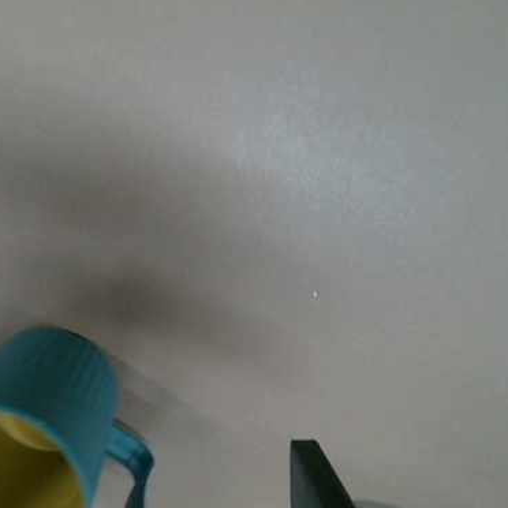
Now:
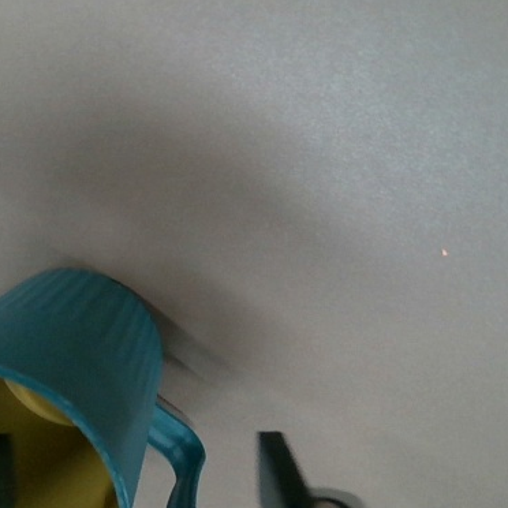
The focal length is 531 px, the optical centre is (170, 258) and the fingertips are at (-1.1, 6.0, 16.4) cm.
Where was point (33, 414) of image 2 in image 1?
[17, 442]
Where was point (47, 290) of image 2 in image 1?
[26, 346]
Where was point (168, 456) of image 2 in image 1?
[126, 465]
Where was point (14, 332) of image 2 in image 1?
[5, 380]
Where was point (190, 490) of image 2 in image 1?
[142, 487]
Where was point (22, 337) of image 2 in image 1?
[10, 383]
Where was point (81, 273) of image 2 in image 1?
[50, 331]
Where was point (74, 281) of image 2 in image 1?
[46, 337]
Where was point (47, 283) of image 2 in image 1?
[26, 340]
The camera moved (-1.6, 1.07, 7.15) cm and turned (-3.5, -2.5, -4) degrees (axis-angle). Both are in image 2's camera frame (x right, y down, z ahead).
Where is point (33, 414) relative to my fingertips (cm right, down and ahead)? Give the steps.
In image 1: (17, 442)
Lens distortion: small
With the camera's turn undone = (17, 442) rotated by (3.5, 2.5, 4) degrees = (33, 395)
Disparity in y = 395 - 414 = -19 px
Pixels from centre = 395 - 258 = 137 px
Depth = (focal length * move down - pixels from centre * move ahead) / disparity = (531 * 1.07 - 137 * 7.15) / (-19) = (568.17 - 979.55) / (-19) = -411.38 / (-19) = 21.7 cm
Right of the camera = (x - centre x) * depth / focal length = (33 - 170) * 21.7 / 531 = -5.6 cm
Down from the camera = (y - centre y) * depth / focal length = (414 - 258) * 21.7 / 531 = 6.4 cm
Offset = (right, down, depth) - fingertips = (-5.6, 6.4, 21.7) - (-1.1, 6.0, 16.4) = (-4.5, 0.4, 5.3) cm
If I closed now, would that point be between the fingertips? no
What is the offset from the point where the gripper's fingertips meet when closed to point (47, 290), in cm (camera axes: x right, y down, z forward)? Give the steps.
In image 1: (26, 346)
Lens distortion: small, but the point shifts too little to triangulate reliably
Depth by eye: about 18.6 cm
Right of the camera = (x - centre x) * depth / focal length = (47 - 170) * 18.6 / 531 = -4.3 cm
Down from the camera = (y - centre y) * depth / focal length = (290 - 258) * 18.6 / 531 = 1.1 cm
Offset = (right, down, depth) - fingertips = (-4.3, 1.1, 18.6) - (-1.1, 6.0, 16.4) = (-3.2, -4.9, 2.2) cm
If I closed now, would that point be between the fingertips? no
